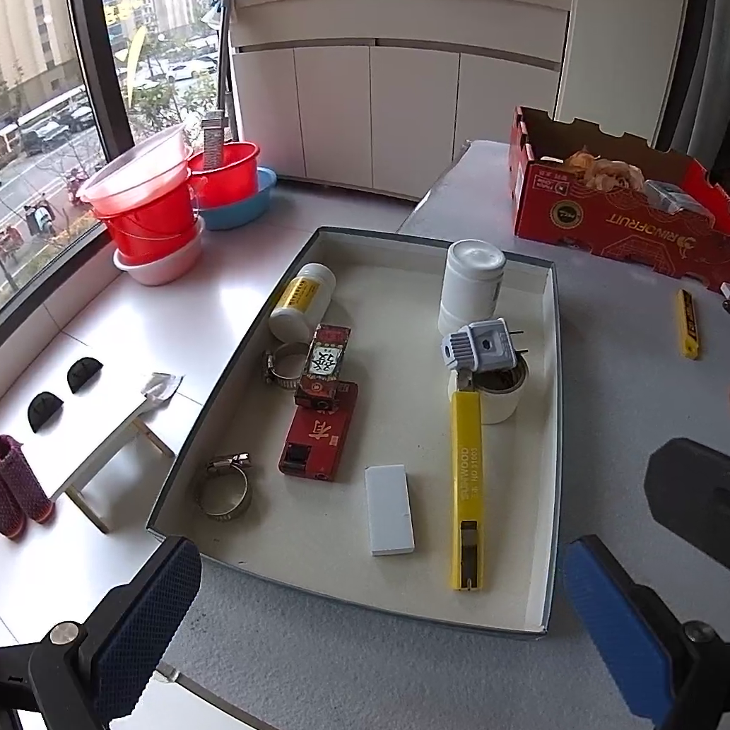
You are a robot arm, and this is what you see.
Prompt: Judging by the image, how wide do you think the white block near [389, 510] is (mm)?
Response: approx. 24 mm

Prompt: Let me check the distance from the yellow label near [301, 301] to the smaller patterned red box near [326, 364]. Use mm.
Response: approx. 55 mm

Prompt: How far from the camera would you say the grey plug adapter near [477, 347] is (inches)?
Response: approx. 9.8 in

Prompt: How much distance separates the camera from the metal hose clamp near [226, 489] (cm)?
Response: approx. 24.6 cm

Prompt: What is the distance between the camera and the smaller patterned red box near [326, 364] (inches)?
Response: approx. 10.7 in

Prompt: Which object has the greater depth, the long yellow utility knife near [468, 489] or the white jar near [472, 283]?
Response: the white jar

